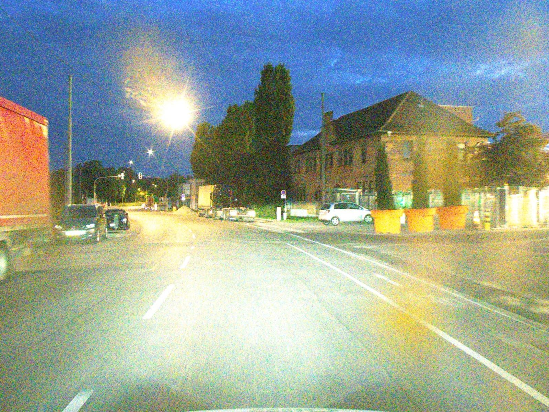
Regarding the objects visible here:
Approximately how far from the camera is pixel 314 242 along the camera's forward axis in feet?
79.0

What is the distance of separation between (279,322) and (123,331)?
1.96 meters

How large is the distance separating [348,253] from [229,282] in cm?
808

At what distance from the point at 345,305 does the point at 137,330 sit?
3373 mm

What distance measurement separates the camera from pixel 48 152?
13567mm

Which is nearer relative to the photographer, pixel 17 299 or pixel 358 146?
pixel 17 299

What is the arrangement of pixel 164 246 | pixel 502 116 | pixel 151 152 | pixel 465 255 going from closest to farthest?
pixel 465 255 < pixel 164 246 < pixel 502 116 < pixel 151 152

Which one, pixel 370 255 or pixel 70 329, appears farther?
pixel 370 255

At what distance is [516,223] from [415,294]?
2376 cm

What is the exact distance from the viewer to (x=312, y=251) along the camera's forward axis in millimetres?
18892

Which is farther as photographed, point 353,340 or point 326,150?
point 326,150

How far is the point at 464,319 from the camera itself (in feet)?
25.5

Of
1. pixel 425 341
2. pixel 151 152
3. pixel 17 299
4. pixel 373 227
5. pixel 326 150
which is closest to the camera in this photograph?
pixel 425 341

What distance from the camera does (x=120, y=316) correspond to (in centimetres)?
768

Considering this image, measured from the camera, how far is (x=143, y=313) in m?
7.80

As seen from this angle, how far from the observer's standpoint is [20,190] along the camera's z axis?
11736mm

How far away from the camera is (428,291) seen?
1023cm

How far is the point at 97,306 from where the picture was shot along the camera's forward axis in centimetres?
844

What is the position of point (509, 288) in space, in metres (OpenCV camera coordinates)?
(4.35, 1.46, 10.35)

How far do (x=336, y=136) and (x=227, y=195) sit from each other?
14265mm

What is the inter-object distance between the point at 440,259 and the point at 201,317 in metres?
9.64

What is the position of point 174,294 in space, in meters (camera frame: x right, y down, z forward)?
(-1.71, 1.44, 9.45)

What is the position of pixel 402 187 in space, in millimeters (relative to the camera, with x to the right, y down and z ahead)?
(10262, -1440, 44693)
